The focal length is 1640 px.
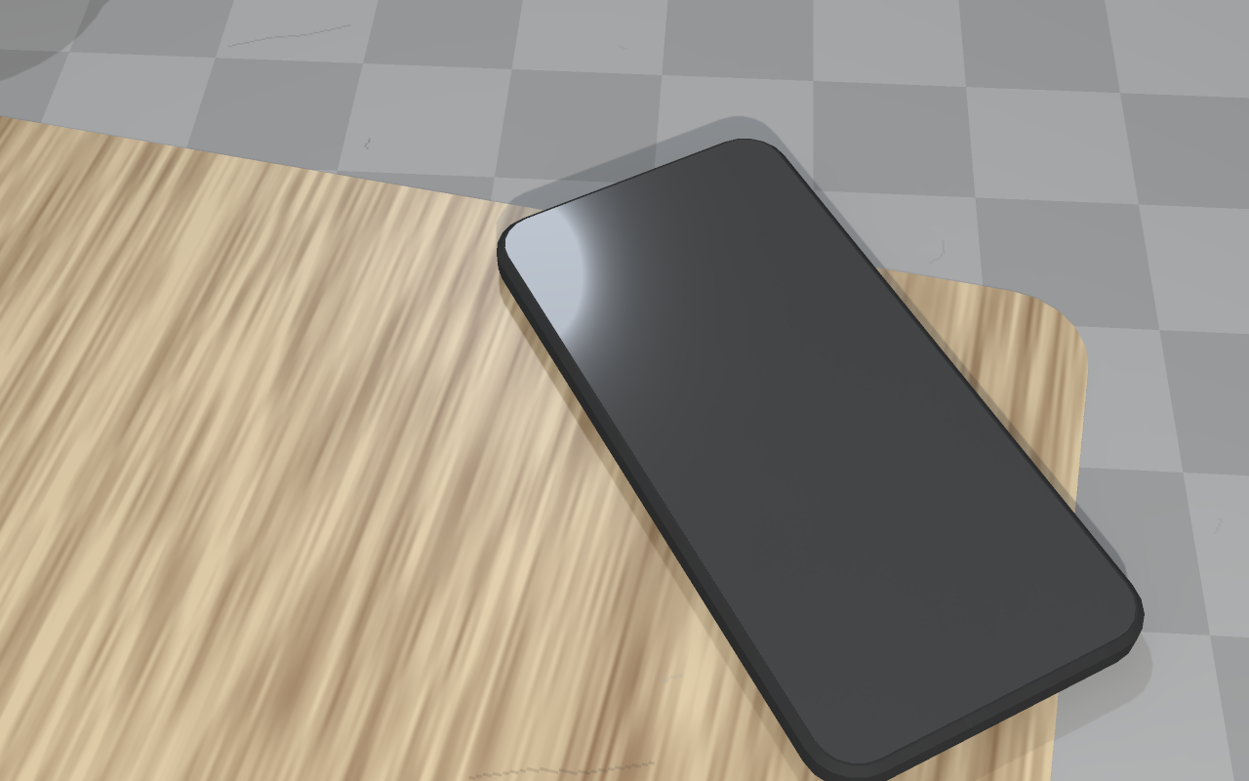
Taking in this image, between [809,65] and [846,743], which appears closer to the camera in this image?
[846,743]

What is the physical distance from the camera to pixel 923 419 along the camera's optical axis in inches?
13.08

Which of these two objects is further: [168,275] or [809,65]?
[809,65]

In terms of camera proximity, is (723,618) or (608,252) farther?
(608,252)

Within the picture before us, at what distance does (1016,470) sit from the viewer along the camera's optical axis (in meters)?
0.325

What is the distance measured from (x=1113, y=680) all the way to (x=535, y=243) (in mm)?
151

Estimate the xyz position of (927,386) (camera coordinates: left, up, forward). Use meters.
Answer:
(-0.062, 0.001, 0.337)

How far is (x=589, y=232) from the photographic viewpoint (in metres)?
0.364

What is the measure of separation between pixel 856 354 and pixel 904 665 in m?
0.072

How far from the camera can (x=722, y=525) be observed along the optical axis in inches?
12.50

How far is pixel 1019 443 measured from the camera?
1.111ft

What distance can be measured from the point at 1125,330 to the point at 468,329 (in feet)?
0.469

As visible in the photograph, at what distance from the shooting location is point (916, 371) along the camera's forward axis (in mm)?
340

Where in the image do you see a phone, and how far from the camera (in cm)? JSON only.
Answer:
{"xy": [816, 462], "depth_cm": 32.6}

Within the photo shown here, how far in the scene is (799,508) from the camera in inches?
12.59

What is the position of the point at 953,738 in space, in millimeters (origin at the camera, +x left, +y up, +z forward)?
(-59, -62, 293)

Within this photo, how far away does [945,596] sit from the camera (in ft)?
1.009

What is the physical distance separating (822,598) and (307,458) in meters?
0.110
